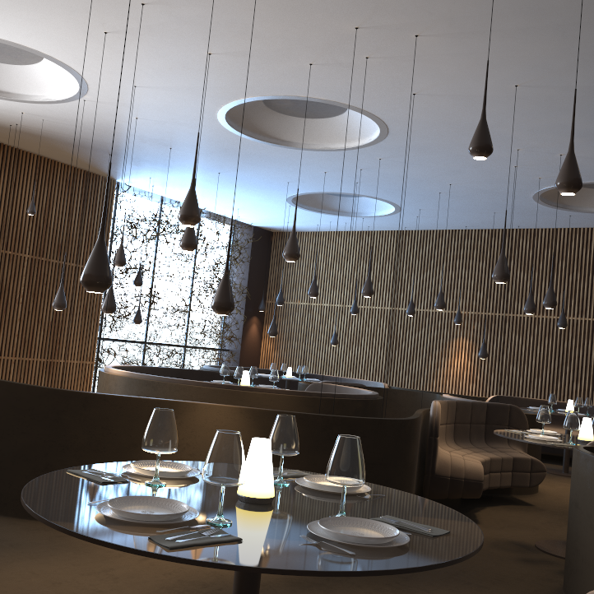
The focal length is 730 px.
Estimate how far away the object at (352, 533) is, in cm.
235.5
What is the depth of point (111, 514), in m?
2.357
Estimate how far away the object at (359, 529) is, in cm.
235.6
